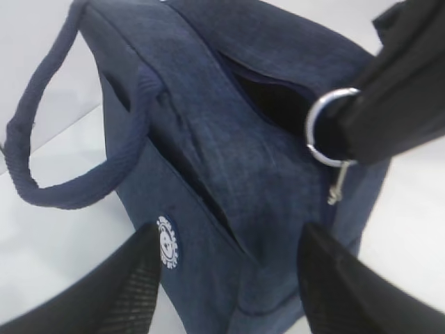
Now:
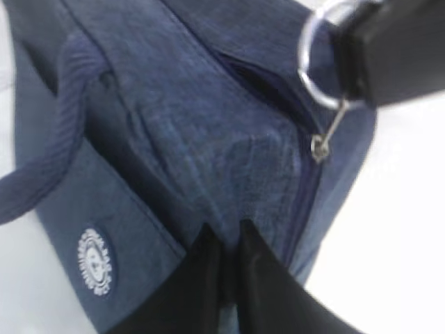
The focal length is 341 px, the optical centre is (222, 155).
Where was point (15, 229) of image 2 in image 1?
[108, 233]
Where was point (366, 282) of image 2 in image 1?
[418, 270]
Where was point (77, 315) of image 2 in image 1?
[163, 300]
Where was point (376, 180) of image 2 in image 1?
[425, 174]
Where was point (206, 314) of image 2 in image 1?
on the gripper
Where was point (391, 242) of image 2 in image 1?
[442, 232]
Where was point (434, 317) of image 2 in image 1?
out of view
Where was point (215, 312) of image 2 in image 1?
on the gripper
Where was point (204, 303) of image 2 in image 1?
on the gripper
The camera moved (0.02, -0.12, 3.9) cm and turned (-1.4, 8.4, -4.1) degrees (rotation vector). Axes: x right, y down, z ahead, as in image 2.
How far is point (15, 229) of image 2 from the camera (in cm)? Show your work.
Same point in image 1: (108, 233)
Lens distortion: small
Corrected for the turn = (108, 233) rotated by (1.4, -8.4, 4.1) degrees = (44, 218)
Parallax in x = 44 − 15 = 29 px
Pixels from centre = 44 − 222 = -178 px
Depth = (focal length × move right − pixels from centre × move ahead) ÷ parallax = (341 × 0.02 − (-178) × 3.9) ÷ 29 = (6.82 − (-694.2)) ÷ 29 = 701.02 ÷ 29 = 24.2 cm
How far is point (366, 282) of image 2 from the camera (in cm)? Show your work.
Same point in image 1: (418, 270)
Lens distortion: small
Corrected for the turn = (418, 270) rotated by (1.4, -8.4, 4.1) degrees = (348, 264)
Parallax in x = 348 − 366 = -18 px
Pixels from centre = 348 − 222 = 126 px
Depth = (focal length × move right − pixels from centre × move ahead) ÷ parallax = (341 × 0.02 − 126 × 3.9) ÷ (-18) = (6.82 − 491.4) ÷ (-18) = -484.58 ÷ (-18) = 26.9 cm
